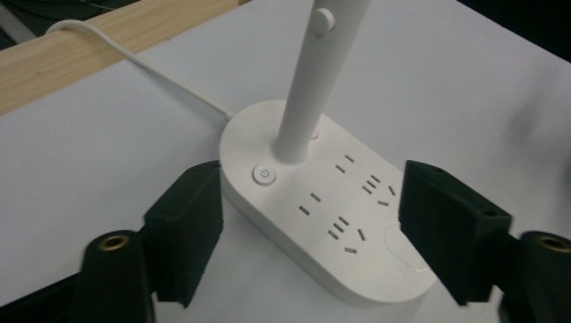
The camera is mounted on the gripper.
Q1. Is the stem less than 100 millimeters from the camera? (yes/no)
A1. No.

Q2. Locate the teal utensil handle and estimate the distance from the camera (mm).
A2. I don't see any teal utensil handle in this image.

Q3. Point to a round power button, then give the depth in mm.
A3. [265, 175], 200 millimeters

